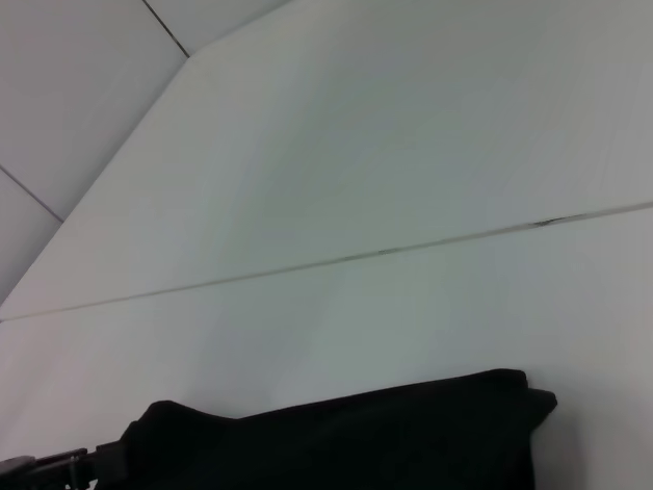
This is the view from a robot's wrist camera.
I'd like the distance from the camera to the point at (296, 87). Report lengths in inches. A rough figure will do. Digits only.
29
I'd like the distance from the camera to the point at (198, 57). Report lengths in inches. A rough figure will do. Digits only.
43
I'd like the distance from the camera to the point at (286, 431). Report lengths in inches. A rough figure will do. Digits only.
14
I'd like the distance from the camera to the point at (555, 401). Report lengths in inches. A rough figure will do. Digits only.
11
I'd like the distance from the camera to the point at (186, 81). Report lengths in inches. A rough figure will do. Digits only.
41
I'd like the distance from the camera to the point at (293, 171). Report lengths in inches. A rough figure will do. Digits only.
24
